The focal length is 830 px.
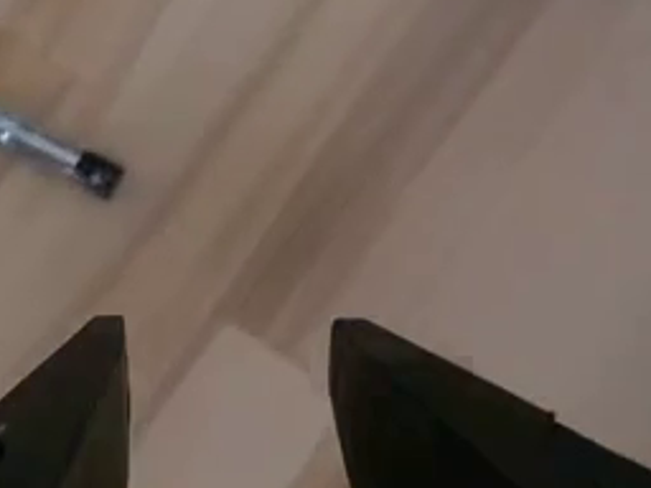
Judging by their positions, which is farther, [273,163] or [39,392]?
[273,163]

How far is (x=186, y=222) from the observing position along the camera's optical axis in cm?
22.0

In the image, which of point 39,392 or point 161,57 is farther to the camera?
point 161,57

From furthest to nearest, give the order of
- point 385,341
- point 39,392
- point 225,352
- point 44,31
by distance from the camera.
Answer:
point 225,352 > point 44,31 > point 385,341 > point 39,392

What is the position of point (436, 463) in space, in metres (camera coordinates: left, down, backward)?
(-0.010, 0.020, -0.080)

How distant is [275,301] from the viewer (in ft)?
0.745

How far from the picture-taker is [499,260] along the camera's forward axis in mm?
238

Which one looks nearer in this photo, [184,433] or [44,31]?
[44,31]

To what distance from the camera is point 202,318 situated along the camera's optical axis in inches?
8.81

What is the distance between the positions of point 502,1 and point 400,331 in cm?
9.2

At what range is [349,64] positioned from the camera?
22.3 centimetres

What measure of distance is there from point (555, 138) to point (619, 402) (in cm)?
7.6

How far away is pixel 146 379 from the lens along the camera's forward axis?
0.731ft

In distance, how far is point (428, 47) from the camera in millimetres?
227

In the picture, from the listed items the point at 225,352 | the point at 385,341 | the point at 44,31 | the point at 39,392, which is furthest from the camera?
the point at 225,352

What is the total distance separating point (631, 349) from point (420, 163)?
0.258 feet

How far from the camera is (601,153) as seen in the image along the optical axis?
240 millimetres

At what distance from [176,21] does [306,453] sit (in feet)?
0.404

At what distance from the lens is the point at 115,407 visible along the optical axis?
8.6 centimetres

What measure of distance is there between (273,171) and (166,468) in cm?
8.7

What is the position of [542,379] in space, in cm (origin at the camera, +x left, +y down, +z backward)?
(-5.8, 3.7, -24.5)

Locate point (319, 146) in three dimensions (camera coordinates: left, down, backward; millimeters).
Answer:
(3, -26, -224)

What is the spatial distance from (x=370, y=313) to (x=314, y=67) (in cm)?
6.8
